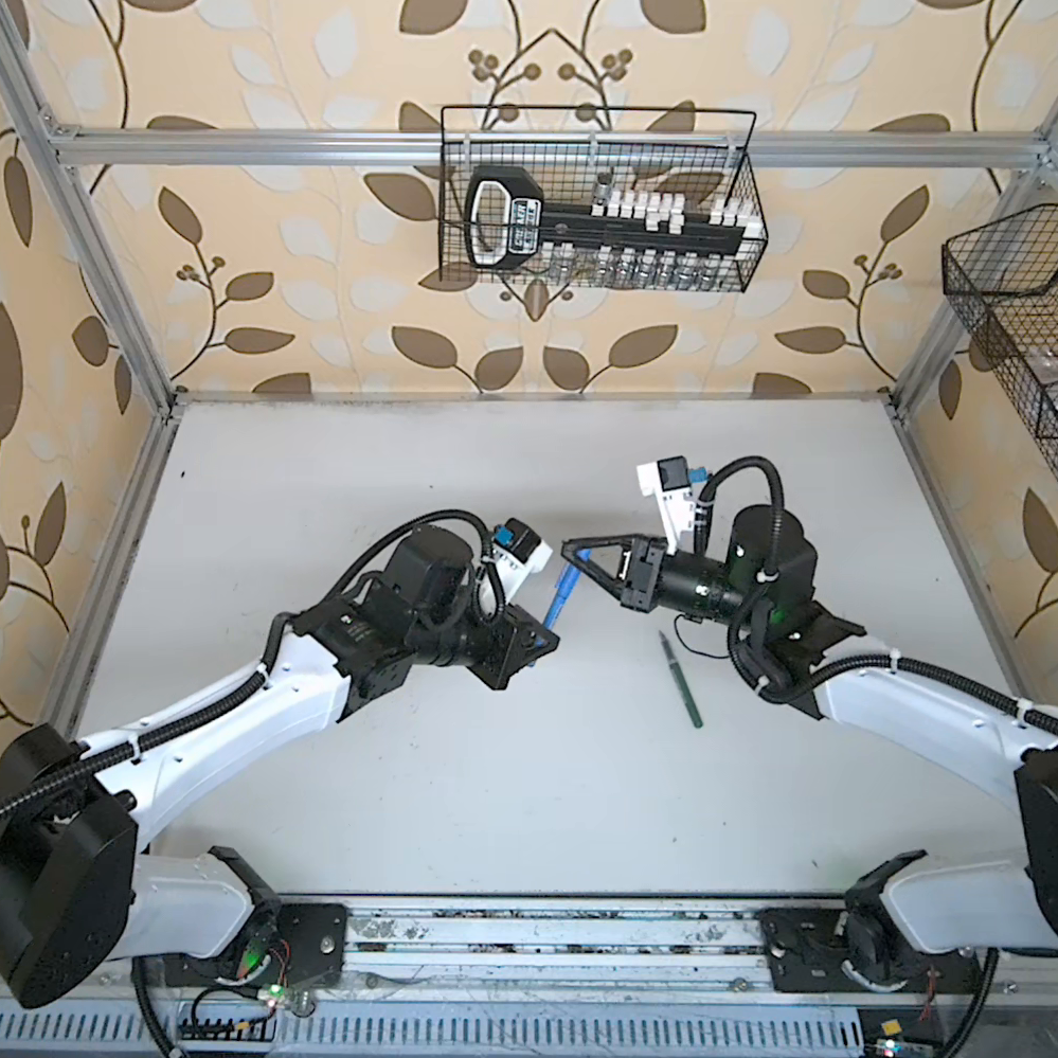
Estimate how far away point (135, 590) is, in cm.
103.0
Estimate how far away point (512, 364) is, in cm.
121.7
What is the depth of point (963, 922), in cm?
57.3
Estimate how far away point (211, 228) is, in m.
1.039
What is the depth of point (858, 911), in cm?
66.9
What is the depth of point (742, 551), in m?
0.650
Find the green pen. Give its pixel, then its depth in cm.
(684, 694), 91.4 cm
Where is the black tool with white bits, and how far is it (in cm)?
(649, 215), 83.1 cm
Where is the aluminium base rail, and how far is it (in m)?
(407, 980), 0.742 m
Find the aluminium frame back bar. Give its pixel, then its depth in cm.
(685, 146), 91.6 cm
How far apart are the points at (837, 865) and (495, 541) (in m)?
0.496
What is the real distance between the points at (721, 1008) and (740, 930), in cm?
7.1
